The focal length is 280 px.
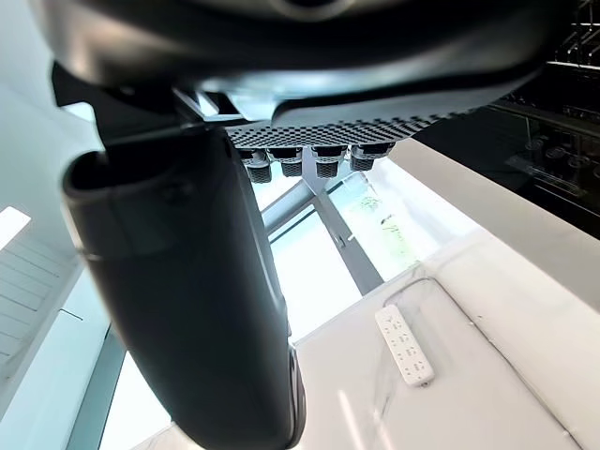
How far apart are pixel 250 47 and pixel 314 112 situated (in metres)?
0.020

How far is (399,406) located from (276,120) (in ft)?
2.666

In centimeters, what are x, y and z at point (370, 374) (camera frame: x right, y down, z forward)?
(18.1, 39.7, 78.0)

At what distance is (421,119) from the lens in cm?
6.4

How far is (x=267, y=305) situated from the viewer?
0.208 ft

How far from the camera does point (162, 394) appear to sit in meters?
0.059

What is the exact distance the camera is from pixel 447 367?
2.256 feet

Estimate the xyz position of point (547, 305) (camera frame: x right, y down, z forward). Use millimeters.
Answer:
(269, 84, 313)

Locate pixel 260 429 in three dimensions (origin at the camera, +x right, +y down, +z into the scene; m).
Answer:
(-0.010, 0.047, 0.067)

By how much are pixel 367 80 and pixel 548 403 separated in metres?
0.772

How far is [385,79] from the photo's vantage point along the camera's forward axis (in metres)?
0.049

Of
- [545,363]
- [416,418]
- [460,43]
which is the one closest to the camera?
[460,43]

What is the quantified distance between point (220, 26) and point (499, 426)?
2.594 feet

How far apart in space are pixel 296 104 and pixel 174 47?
23 mm

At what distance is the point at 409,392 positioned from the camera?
70.1 cm

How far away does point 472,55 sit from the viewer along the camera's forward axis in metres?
0.045

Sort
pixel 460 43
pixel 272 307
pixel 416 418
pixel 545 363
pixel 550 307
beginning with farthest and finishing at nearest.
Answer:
pixel 416 418
pixel 545 363
pixel 550 307
pixel 272 307
pixel 460 43

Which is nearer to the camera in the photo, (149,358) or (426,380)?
(149,358)

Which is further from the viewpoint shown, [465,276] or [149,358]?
[465,276]

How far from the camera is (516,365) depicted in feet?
1.969

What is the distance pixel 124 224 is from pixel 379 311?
895 millimetres

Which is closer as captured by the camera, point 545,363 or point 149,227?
point 149,227

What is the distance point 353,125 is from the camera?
0.236 feet
